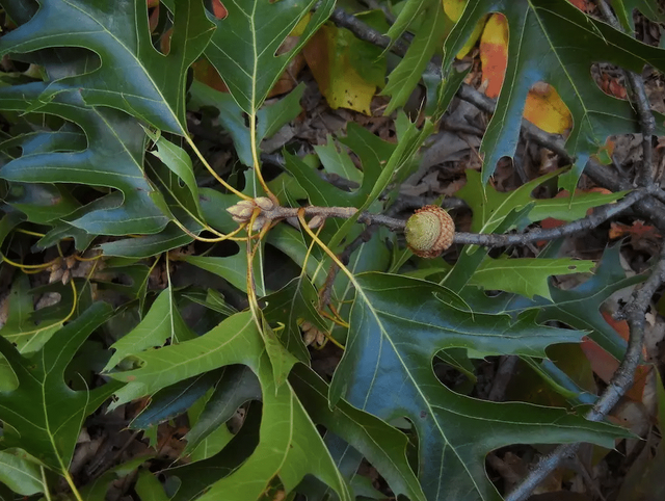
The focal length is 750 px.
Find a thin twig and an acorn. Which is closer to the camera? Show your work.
Thin twig: at (553, 232), depth ≈ 22.8 cm
Acorn: at (429, 232), depth ≈ 20.1 cm
Comparison: 20.1 < 22.8
Closer: acorn
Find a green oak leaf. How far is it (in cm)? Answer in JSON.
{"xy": [580, 304], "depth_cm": 24.6}
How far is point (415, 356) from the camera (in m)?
0.204
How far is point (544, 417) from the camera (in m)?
0.196
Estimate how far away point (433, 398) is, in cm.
20.3
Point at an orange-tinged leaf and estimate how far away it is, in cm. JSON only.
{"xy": [337, 72], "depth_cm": 28.7}
